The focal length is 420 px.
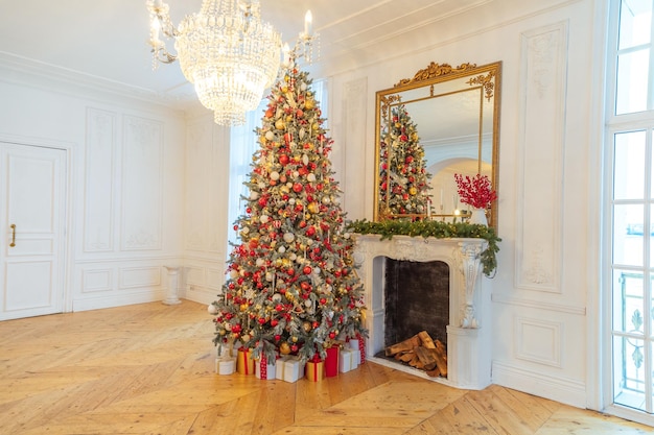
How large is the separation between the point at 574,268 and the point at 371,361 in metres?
1.99

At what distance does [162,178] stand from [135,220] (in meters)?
0.82

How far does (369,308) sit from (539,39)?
2.79 meters

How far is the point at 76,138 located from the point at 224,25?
14.2 feet

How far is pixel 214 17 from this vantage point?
275 centimetres

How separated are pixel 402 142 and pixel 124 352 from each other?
11.5 feet

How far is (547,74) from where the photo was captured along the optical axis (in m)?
3.31

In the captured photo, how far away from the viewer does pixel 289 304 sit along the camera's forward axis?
3.50m

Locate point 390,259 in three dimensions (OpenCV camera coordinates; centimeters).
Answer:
(65, 43, 430)

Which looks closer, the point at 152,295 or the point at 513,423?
the point at 513,423

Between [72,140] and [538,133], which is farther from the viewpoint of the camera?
[72,140]

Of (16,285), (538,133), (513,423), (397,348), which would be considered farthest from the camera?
(16,285)

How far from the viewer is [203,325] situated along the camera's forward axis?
17.3ft

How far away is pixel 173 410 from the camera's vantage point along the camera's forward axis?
291cm

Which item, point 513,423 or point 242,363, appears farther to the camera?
point 242,363

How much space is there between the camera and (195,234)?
6.87 m

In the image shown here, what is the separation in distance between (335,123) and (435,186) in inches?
61.2

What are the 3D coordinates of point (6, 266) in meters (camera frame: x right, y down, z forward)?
(-4.15, 0.64, 5.38)

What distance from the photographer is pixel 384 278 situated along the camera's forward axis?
4246 mm

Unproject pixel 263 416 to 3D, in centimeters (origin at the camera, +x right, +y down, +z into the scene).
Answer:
(-43, 136, 284)

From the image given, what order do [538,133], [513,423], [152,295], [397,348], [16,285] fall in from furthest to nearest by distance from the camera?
[152,295] > [16,285] > [397,348] > [538,133] > [513,423]

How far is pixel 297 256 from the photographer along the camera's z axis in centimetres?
355

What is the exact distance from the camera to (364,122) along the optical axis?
4539 mm
